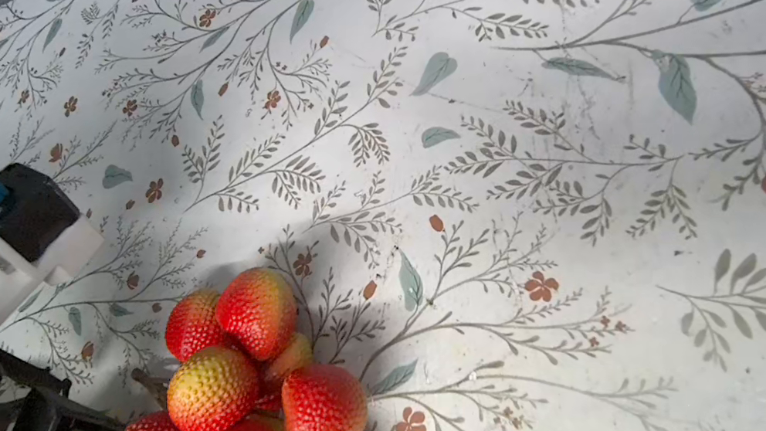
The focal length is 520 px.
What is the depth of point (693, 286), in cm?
22.7
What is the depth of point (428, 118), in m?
0.30
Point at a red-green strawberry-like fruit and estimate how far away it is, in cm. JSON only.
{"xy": [323, 394], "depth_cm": 22.5}
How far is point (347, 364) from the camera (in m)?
0.28
